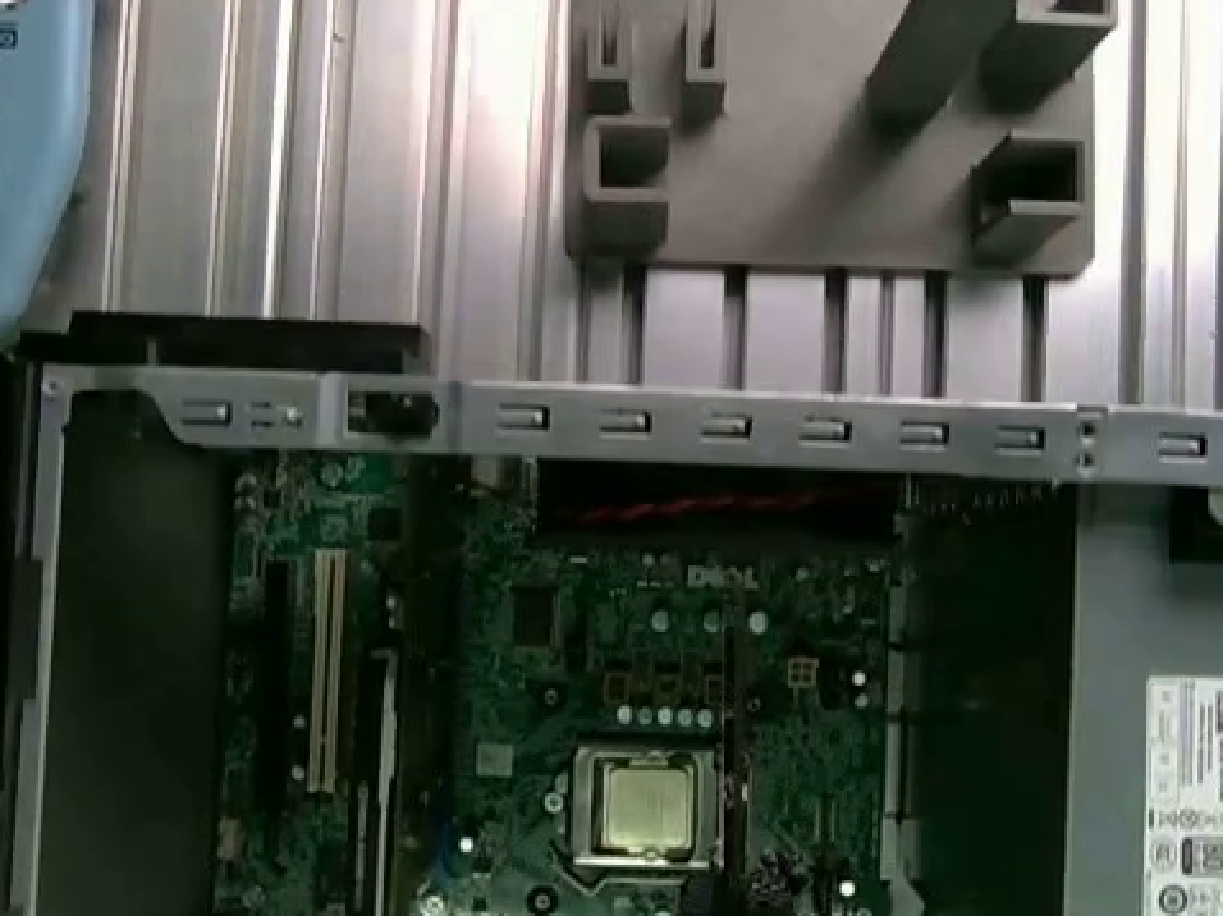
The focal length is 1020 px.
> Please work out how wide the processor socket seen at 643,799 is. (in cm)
5.3 centimeters
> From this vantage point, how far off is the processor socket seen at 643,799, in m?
0.369 meters
